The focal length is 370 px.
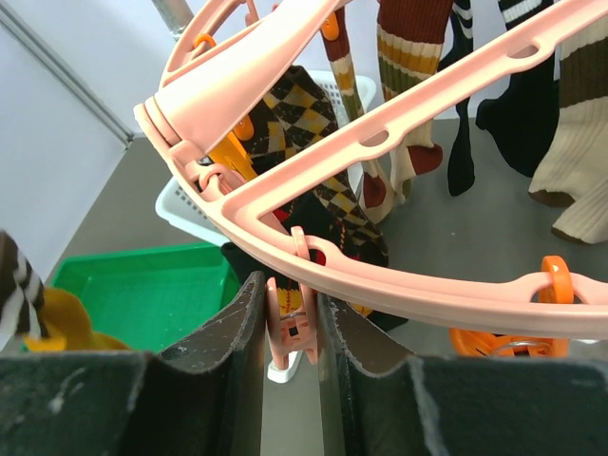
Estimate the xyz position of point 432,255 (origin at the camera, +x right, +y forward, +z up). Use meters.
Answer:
(0.179, 0.517, -0.033)

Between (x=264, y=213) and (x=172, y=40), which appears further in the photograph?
(x=172, y=40)

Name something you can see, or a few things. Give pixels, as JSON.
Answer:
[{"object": "pink clip", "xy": [292, 328]}]

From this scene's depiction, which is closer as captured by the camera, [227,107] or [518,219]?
[227,107]

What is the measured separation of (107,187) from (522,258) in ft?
2.846

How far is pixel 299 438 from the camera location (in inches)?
2.54

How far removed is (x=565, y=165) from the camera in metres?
0.407

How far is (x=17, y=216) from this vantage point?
0.799m

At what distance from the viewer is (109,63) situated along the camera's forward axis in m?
0.801

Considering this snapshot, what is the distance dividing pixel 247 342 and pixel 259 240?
0.122 feet

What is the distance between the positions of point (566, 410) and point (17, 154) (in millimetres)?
1008

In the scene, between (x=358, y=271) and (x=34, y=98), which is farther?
(x=34, y=98)

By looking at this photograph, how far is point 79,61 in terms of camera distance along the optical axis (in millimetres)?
823

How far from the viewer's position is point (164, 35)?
69.6cm

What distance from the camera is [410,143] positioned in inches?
16.61

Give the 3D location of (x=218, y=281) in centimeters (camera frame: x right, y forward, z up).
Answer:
(-14.0, 61.6, -8.3)

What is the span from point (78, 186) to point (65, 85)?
0.237 m

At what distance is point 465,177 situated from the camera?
0.521m
